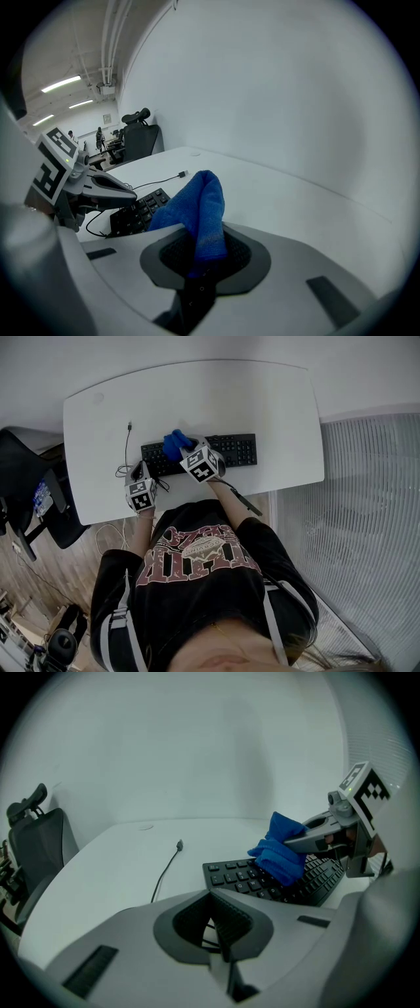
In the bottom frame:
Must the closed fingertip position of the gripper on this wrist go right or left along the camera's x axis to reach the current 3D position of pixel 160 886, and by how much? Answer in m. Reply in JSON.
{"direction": "left", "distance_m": 0.086}

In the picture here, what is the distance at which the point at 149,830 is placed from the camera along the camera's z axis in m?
0.31

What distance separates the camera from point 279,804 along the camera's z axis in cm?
49.7

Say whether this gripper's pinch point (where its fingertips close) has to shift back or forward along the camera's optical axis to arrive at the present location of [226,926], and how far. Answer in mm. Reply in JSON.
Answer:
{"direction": "back", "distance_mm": 38}

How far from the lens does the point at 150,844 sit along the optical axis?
234mm

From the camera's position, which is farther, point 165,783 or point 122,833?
point 165,783

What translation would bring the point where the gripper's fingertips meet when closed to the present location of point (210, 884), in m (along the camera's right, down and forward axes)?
(-0.008, 0.009, 0.023)

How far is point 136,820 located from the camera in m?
0.38

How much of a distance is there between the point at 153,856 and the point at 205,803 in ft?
1.06

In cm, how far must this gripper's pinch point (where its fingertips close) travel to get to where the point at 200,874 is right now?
6.1

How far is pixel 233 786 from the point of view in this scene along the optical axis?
41.4 centimetres

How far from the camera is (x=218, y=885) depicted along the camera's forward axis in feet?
0.44

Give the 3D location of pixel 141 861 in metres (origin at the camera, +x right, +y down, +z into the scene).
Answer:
(-0.139, 0.043, 0.177)

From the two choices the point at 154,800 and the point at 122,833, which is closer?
the point at 122,833

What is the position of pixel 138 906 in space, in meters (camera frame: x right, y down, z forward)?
(-0.097, 0.088, 0.101)

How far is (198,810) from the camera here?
0.43 meters

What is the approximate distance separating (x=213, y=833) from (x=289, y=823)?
21.0cm

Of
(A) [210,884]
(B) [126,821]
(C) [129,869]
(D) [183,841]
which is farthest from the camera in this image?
(B) [126,821]

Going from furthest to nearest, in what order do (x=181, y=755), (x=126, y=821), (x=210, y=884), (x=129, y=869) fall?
(x=126, y=821), (x=181, y=755), (x=129, y=869), (x=210, y=884)

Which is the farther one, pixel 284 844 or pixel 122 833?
pixel 122 833

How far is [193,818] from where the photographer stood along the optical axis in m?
0.43

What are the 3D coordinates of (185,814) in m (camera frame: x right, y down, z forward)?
(-0.114, -0.116, 0.429)

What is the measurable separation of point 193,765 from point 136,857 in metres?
0.39

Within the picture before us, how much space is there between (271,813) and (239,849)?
444mm

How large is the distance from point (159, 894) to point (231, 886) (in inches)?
4.13

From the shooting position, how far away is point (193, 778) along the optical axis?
36.5cm

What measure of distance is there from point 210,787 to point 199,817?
143 mm
